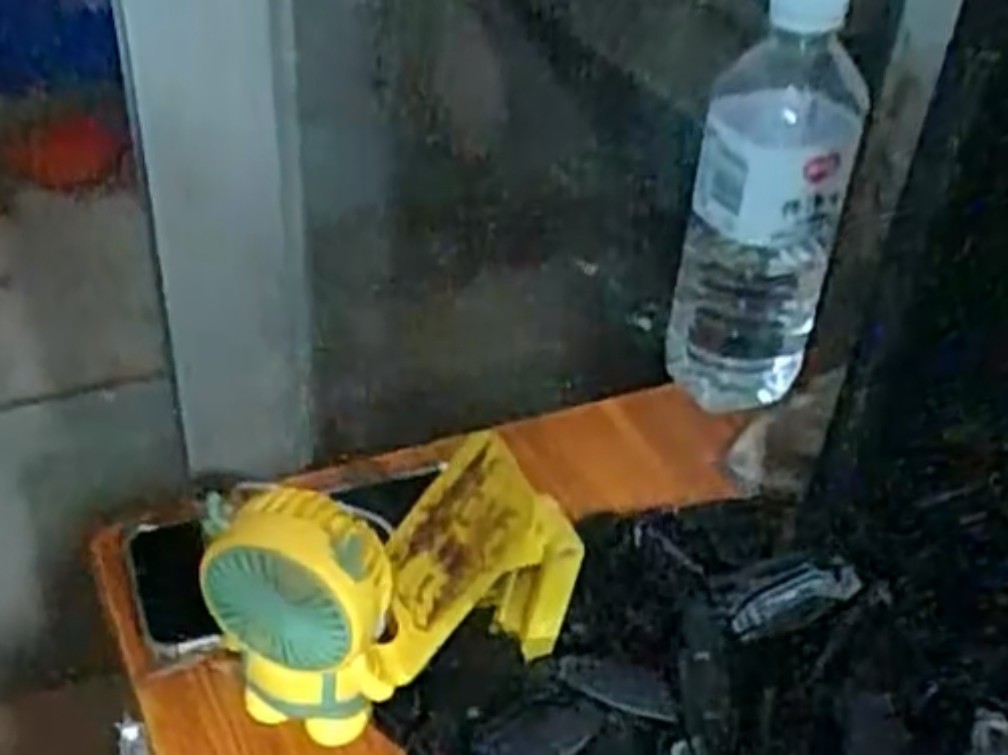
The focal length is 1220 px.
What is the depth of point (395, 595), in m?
0.441
